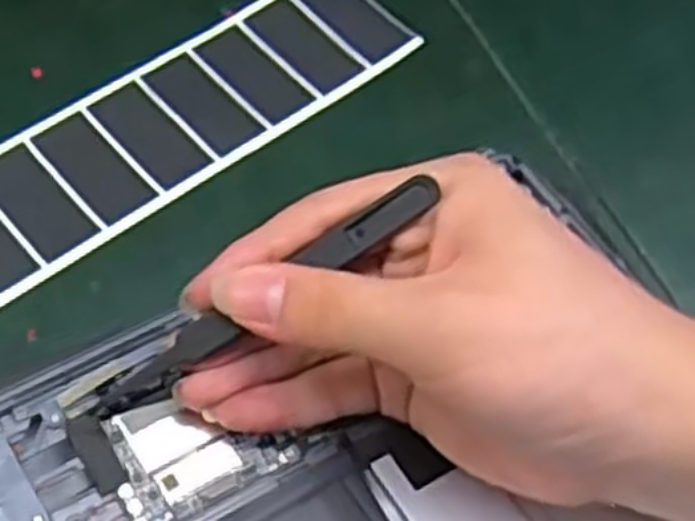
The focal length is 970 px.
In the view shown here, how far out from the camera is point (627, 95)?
44.6cm

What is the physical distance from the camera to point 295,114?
393mm

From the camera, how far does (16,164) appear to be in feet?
1.148

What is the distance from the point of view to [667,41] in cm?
47.2

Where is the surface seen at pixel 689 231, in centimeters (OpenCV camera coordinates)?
(12.1, -0.9, 41.2)

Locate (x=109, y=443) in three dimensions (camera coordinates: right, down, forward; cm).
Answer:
(-6.9, 5.4, 27.7)

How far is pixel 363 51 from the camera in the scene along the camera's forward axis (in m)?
0.420

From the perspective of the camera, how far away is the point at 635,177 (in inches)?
16.57

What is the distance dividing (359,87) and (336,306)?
6.81 inches

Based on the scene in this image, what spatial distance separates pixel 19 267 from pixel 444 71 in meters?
0.194

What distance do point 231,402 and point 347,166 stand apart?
0.134 metres

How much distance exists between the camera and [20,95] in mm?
368

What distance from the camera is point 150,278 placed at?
33.4 cm

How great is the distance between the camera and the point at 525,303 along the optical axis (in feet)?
0.817

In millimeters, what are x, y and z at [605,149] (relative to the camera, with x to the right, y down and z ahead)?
(95, -42, 424)
